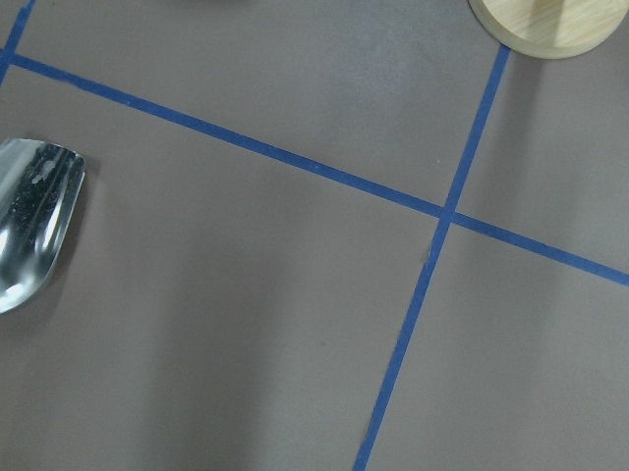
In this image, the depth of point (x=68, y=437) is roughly 0.374 m.
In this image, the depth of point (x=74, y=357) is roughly 0.378 m.
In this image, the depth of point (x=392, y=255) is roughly 0.387 m.
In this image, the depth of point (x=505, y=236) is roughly 0.390 m.
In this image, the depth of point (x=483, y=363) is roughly 0.384 m.
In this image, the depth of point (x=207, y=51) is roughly 0.393 m.
